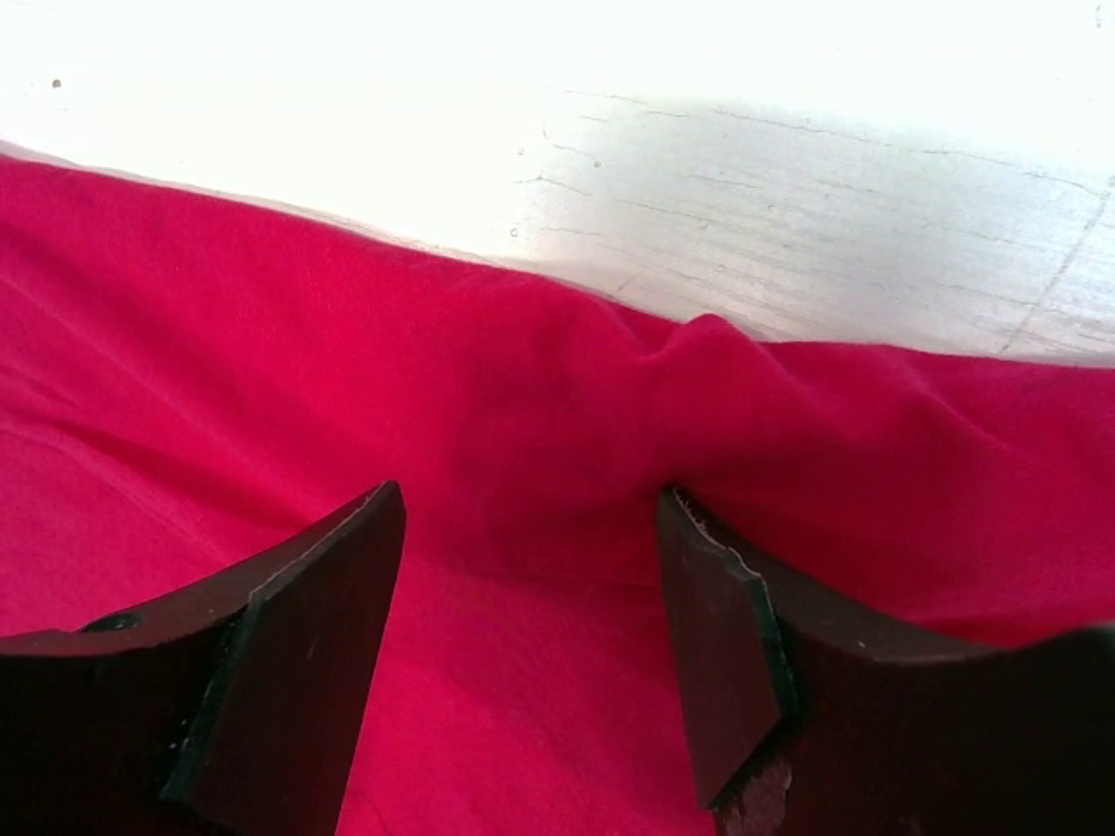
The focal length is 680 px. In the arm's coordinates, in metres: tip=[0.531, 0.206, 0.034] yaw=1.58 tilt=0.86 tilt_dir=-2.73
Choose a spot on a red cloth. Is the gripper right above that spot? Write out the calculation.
Red cloth: at (523, 403)
Where the gripper would land: (543, 497)
Offset right in the picture ≈ -0.005 m
Offset up in the picture ≈ 0.021 m
Picture right, in the arm's axes = (cos(yaw), sin(yaw)) = (cos(1.58), sin(1.58)) = (-0.009, 1.000)
Picture up, in the arm's axes = (-sin(yaw), cos(yaw)) = (-1.000, -0.009)
Move = offset right × picture right + offset up × picture up = -0.005 × (-0.009, 1.000) + 0.021 × (-1.000, -0.009) = (-0.021, -0.005) m
Goal = tip + move = (0.531, 0.206) + (-0.021, -0.005) = (0.510, 0.201) m
Length of the move = √((-0.021)² + (-0.005)²) = 0.022 m
Lined up (within 0.02 m)? 0.022 ≥ 0.02, so no
